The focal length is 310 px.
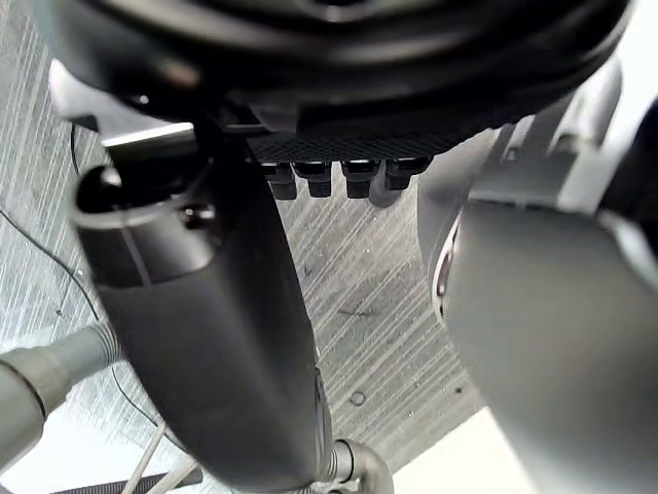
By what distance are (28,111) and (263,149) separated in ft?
3.072

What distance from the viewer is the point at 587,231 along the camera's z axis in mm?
82

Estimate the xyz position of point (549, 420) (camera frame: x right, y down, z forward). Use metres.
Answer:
(0.060, 0.047, 0.086)

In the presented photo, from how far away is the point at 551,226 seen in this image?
0.090m

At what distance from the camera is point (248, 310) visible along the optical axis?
53mm

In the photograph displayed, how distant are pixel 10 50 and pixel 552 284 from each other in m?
1.028

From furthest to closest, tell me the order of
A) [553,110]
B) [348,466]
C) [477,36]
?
[348,466], [553,110], [477,36]

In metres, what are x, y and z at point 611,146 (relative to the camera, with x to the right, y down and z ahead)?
(0.077, -0.029, 0.086)

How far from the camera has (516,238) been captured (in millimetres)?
98

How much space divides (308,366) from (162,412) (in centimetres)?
3.2

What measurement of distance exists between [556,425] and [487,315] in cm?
3.4

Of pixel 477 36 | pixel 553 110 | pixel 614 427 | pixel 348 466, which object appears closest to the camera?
pixel 477 36

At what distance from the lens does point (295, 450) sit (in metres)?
0.070

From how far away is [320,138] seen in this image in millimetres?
68

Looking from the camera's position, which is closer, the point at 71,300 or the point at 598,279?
the point at 598,279

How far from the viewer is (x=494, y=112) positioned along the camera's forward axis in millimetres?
56

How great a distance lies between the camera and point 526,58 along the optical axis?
46mm

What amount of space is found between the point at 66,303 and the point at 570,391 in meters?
1.083

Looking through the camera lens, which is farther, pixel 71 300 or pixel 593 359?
pixel 71 300

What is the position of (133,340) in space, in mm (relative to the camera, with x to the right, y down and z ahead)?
(-31, 14, 49)

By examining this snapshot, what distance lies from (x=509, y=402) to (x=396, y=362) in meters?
0.675

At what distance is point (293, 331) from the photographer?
6.8 centimetres

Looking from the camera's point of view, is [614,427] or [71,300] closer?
[614,427]
